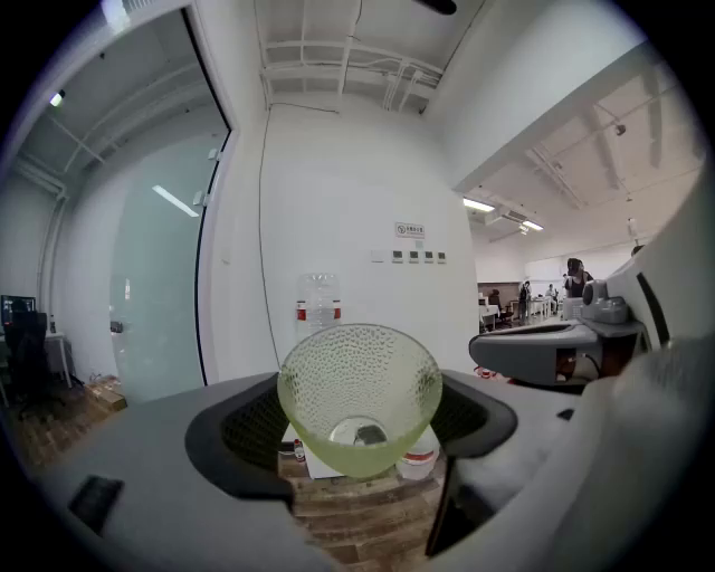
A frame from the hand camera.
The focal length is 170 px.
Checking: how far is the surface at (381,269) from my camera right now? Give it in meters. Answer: approximately 1.21 m
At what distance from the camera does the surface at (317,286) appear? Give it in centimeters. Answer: approximately 88 cm
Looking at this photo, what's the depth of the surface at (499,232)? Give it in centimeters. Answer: approximately 433 cm
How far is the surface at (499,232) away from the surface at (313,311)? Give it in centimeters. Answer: approximately 616 cm
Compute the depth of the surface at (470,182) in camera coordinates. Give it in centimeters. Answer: approximately 132 cm
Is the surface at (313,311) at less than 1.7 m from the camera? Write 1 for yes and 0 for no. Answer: 1
